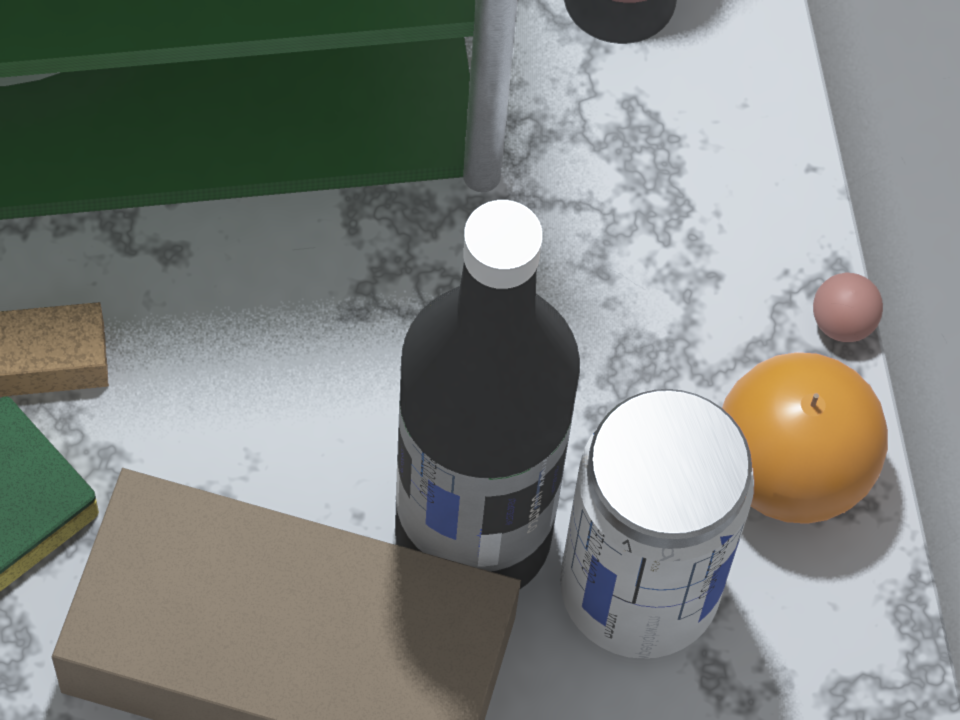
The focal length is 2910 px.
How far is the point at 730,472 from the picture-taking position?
4.112 ft

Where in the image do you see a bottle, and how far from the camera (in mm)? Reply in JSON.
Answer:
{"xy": [486, 406], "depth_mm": 1201}

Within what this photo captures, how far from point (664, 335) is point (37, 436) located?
313 millimetres

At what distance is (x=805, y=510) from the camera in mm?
1363

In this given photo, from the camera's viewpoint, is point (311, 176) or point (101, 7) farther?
point (311, 176)

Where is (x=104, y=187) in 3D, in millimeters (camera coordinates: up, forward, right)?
(86, 1457, -188)

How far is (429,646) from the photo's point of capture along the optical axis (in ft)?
4.324

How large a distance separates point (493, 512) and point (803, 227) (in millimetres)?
285

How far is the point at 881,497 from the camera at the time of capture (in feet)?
4.641

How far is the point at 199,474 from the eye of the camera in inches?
55.33

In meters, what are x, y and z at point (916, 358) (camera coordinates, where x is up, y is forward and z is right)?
(0.001, 2.321, 0.348)

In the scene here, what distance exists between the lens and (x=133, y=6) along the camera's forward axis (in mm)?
1345

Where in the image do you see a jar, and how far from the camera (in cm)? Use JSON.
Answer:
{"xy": [655, 522], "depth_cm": 124.2}

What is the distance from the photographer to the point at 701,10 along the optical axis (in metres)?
1.531

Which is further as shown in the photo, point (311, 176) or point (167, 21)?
point (311, 176)

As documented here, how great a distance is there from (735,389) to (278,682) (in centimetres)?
25.8

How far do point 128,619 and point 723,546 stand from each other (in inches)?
10.73

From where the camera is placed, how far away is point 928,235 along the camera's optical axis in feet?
7.776
